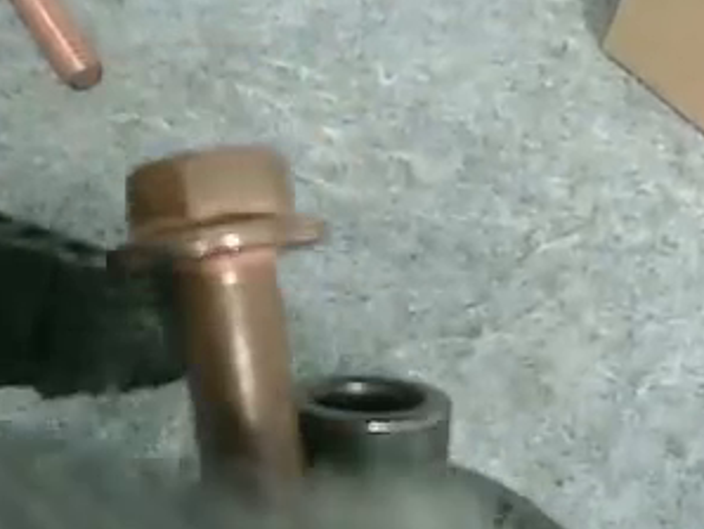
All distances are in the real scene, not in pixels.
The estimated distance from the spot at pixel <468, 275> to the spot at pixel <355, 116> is 50 mm.
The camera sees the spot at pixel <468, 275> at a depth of 232 mm.
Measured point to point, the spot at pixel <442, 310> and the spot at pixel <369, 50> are 78 mm apart.
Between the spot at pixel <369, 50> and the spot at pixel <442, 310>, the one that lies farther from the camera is the spot at pixel <369, 50>.
